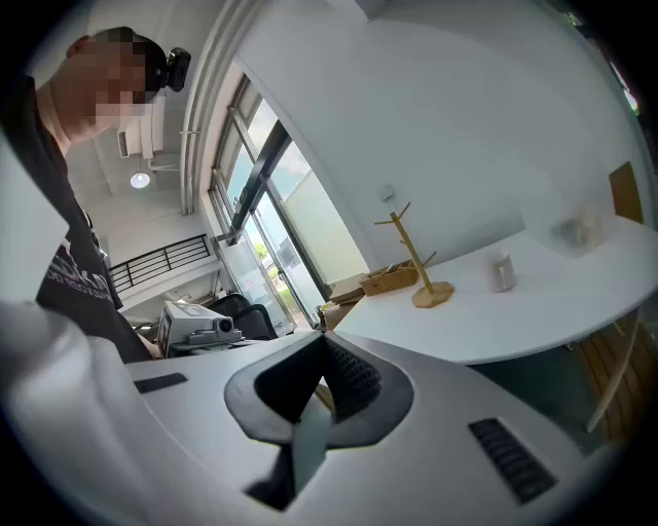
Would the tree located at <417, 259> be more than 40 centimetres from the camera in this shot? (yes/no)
Yes.
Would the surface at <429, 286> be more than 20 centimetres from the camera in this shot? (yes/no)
Yes.
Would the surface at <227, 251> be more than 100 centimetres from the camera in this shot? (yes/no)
Yes.
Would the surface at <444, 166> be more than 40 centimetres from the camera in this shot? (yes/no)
Yes.
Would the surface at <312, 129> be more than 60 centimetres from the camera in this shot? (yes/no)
Yes.
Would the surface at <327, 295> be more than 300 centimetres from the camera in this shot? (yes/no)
No.
